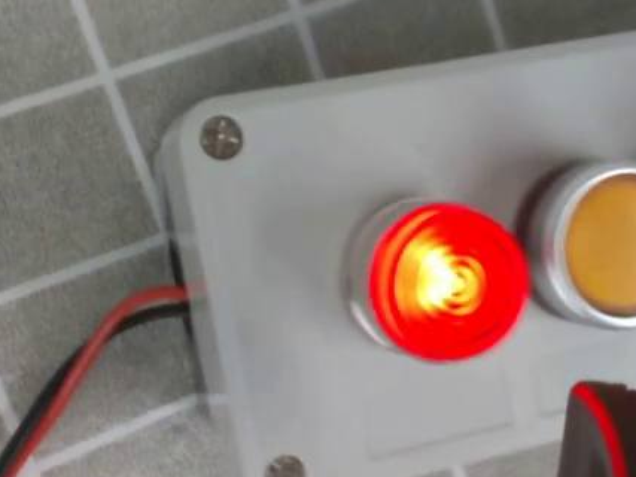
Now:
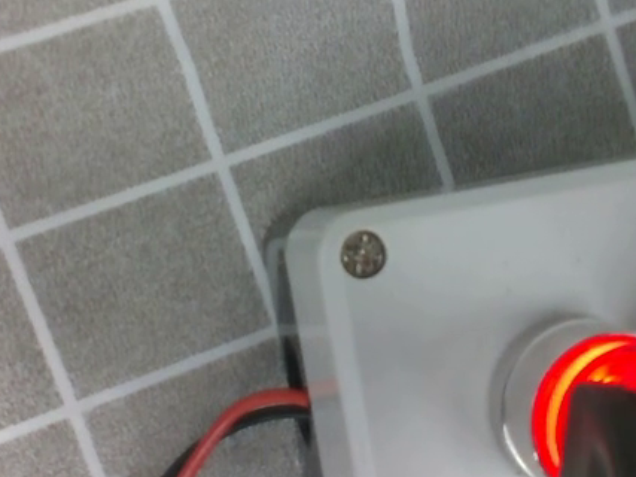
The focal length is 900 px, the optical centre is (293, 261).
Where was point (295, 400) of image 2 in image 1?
[177, 297]
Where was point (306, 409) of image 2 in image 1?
[186, 303]
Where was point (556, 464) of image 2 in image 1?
[391, 321]
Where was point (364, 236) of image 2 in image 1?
[221, 121]
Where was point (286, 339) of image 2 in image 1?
[171, 243]
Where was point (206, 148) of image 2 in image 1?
[92, 62]
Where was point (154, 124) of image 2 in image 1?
[41, 37]
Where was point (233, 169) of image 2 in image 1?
[119, 83]
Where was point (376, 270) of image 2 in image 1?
[233, 153]
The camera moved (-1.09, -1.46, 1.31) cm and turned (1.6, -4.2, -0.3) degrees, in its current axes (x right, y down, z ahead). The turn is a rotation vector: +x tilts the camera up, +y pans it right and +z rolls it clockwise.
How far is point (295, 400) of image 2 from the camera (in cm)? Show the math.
Same point in image 1: (177, 297)
Lens distortion: small
With the camera's turn undone = (177, 297) rotated by (-1.6, 4.2, 0.3) degrees = (243, 321)
Disparity in y = 321 - 400 = -79 px
Pixels from centre = 321 - 261 = 60 px
Depth = (focal length * move down - pixels from centre * move ahead) / disparity = (900 * (-1.46) - 60 * 1.31) / (-79) = (-1314 - 78.6) / (-79) = -1392.6 / (-79) = 17.6 cm
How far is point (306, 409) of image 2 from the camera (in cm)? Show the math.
Same point in image 1: (186, 303)
Lens distortion: small
With the camera's turn undone = (186, 303) rotated by (-1.6, 4.2, 0.3) degrees = (252, 328)
Disparity in y = 328 - 409 = -81 px
Pixels from centre = 328 - 261 = 67 px
Depth = (focal length * move down - pixels from centre * move ahead) / disparity = (900 * (-1.46) - 67 * 1.31) / (-81) = (-1314 - 87.77) / (-81) = -1401.77 / (-81) = 17.3 cm
